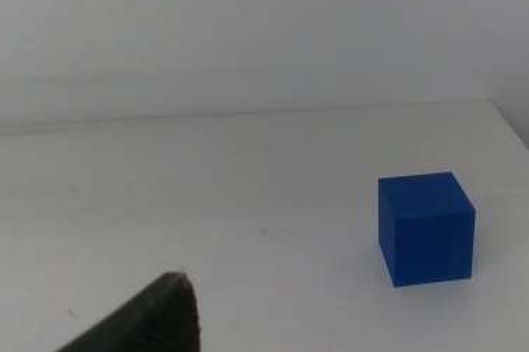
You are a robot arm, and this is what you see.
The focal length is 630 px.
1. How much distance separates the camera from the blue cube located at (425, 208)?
approx. 38.5 cm
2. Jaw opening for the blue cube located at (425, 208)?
approx. 6.2 cm
